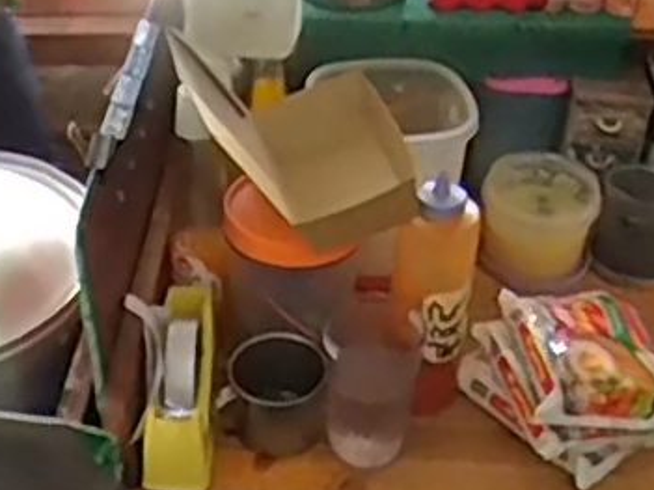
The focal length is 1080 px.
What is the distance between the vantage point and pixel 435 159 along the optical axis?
105.4 cm

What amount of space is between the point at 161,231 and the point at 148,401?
0.192m

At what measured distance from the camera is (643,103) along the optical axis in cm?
119.5

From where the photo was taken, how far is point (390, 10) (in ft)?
4.113

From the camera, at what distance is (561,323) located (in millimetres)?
987

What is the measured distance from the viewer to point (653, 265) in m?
1.173

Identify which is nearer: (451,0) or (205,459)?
(205,459)

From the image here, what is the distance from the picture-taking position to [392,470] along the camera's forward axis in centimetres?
95.7

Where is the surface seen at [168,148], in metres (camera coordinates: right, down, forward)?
(-0.150, -0.091, 1.011)

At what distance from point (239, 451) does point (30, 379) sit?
7.65 inches

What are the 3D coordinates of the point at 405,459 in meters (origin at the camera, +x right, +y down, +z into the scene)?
(0.067, 0.187, 0.967)

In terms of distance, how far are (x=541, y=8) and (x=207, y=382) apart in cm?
57.8

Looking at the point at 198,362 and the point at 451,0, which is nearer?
the point at 198,362

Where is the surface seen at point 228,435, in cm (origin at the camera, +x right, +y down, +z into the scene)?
(-8.8, 16.7, 96.0)

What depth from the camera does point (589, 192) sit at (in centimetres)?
118.0

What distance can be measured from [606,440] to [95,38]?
2.104m

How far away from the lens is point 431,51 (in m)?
1.216

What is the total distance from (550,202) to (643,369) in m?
0.293

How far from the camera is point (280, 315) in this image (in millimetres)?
971

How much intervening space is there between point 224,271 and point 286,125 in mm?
160

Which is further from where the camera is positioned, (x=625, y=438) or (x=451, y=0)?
(x=451, y=0)
